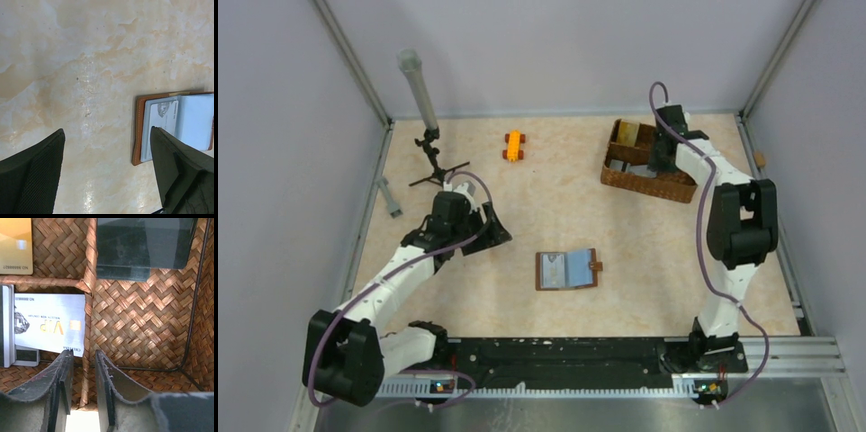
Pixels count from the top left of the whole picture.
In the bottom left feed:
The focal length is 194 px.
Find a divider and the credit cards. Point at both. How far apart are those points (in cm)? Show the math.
Divider: at (89, 285), depth ≈ 12.2 cm
Credit cards: at (50, 326), depth ≈ 18.6 cm
Gap in the image plane ≈ 4.6 cm
Depth gap = 18.6 − 12.2 = 6.4 cm
Distance = √(gap in the image plane² + depth gap²) = √(4.6² + 6.4²) = 7.9 cm
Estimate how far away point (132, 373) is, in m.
0.216
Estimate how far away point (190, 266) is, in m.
0.194
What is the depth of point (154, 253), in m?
0.191
